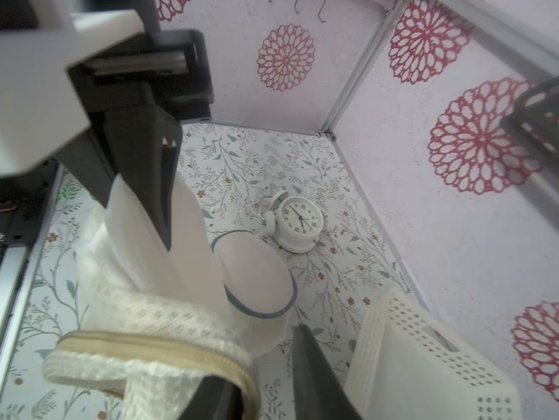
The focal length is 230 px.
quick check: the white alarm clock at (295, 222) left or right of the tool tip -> right
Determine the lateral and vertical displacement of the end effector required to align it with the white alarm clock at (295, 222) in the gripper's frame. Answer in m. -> right: 0.055, down: 0.166
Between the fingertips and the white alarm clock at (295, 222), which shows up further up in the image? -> the white alarm clock at (295, 222)
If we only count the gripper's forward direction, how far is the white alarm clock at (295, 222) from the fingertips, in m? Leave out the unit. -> 0.373
